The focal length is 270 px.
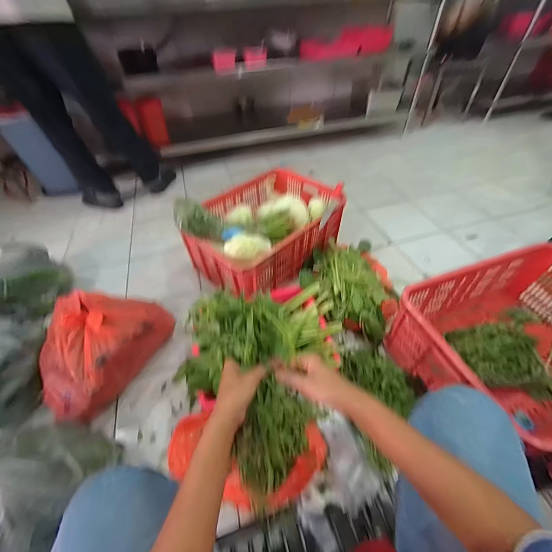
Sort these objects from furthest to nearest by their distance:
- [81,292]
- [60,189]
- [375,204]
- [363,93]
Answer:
[363,93]
[60,189]
[375,204]
[81,292]

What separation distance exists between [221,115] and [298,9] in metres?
0.83

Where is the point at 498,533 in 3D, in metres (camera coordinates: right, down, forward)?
(0.230, 0.266, 0.278)

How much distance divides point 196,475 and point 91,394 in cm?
55.6

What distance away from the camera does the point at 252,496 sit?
0.64m

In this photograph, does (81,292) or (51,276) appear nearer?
(81,292)

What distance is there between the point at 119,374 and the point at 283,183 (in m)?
1.03

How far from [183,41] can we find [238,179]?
35.56 inches

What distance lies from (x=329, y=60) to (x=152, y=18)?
4.121 feet

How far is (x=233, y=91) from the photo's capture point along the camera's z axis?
2102 millimetres

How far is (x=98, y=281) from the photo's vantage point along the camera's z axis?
1.12m

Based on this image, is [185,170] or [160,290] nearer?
[160,290]

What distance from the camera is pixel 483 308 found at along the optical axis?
973mm

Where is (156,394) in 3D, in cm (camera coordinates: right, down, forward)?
(-37.4, 37.0, 83.7)

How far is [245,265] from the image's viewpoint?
2.982 ft

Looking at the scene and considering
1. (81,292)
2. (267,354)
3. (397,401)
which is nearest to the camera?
(267,354)

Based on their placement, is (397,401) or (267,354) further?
(397,401)

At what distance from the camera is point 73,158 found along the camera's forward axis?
1.43m

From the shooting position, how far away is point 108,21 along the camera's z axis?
1492 millimetres

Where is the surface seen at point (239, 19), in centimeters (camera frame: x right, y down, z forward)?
(-23.7, -165.5, 173.3)

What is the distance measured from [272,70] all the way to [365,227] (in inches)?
62.71

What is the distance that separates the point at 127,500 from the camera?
320mm

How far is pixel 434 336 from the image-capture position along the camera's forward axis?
665 millimetres
